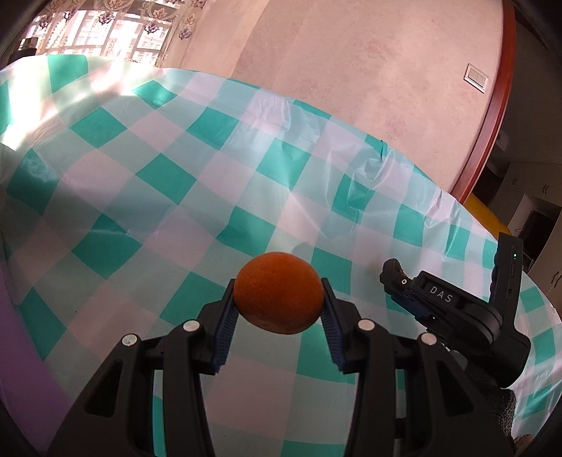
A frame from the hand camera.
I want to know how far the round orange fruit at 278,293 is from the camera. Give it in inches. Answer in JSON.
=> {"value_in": 3.6}
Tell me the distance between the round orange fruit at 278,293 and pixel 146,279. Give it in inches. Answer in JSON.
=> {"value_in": 5.1}
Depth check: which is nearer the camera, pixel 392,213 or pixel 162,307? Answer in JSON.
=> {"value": "pixel 162,307"}
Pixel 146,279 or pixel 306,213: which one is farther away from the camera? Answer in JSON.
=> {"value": "pixel 306,213"}
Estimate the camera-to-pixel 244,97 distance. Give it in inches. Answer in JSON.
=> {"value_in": 10.5}
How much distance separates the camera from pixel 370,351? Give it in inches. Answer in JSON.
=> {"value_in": 2.4}
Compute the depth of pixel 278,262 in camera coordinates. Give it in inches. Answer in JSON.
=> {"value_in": 3.9}
